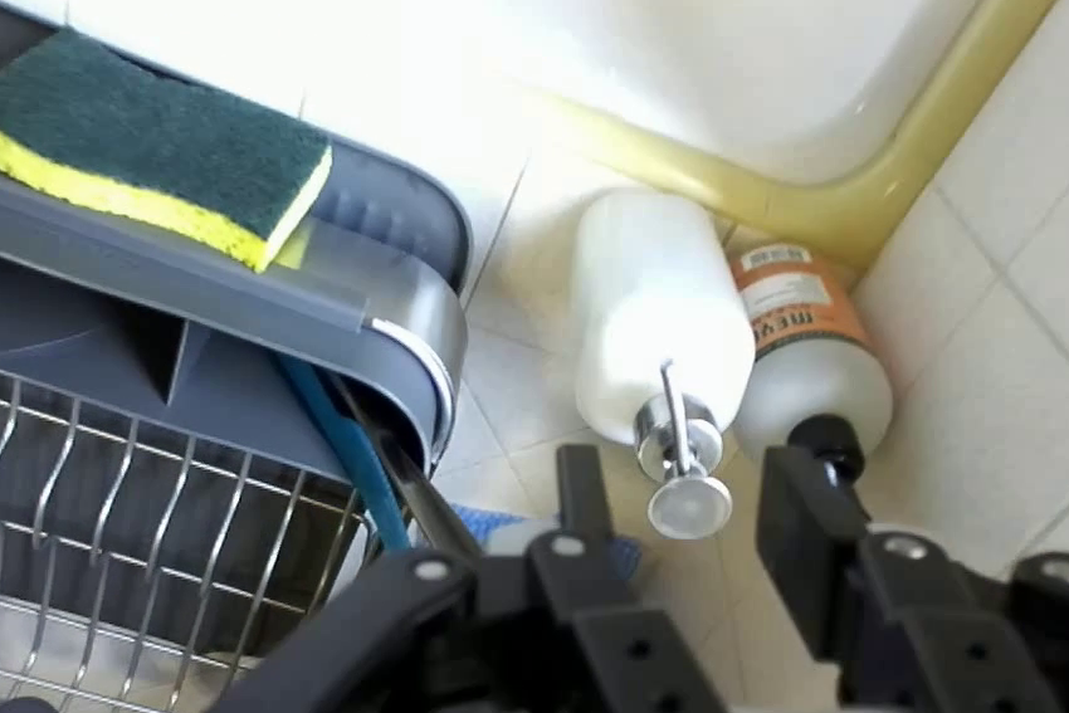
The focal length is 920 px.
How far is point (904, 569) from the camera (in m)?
0.12
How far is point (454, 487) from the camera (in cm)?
57.1
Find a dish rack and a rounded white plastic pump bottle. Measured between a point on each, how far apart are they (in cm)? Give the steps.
Dish rack: pixel (24, 492), depth ≈ 52.3 cm
Rounded white plastic pump bottle: pixel (660, 328), depth ≈ 35.0 cm
Gap across the image ≈ 34.1 cm
Depth gap = 52.3 - 35.0 = 17.3 cm
Total distance = √(gap across the image² + depth gap²) = √(34.1² + 17.3²) = 38.2 cm
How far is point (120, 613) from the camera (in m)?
0.59
